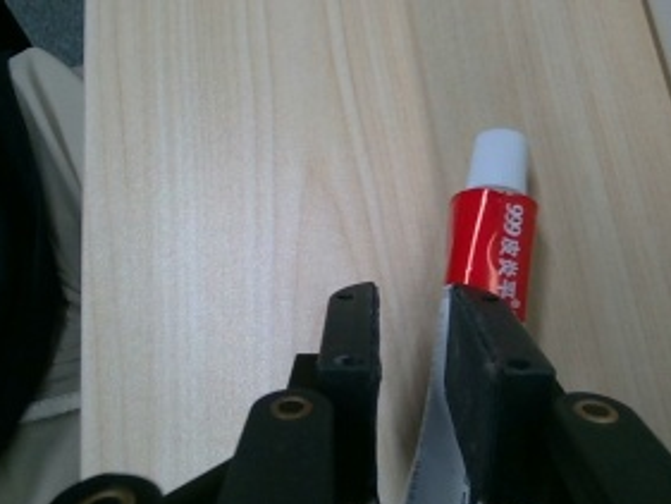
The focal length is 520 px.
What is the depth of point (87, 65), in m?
0.166
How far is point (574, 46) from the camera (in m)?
0.153
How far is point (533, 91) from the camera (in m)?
0.150
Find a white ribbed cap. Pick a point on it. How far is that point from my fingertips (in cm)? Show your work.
Where the fingertips would meet: at (401, 316), depth ~ 11.2 cm
White ribbed cap: at (500, 163), depth ~ 12.6 cm
Ahead = object depth - fingertip depth = 12.6 - 11.2 = 1.4 cm
Right of the fingertips ~ 2.5 cm
Down from the fingertips ~ -3.6 cm
Distance = sqrt(ahead**2 + right**2 + down**2) = sqrt(1.4**2 + 2.5**2 + (-3.6)**2) = 4.6 cm
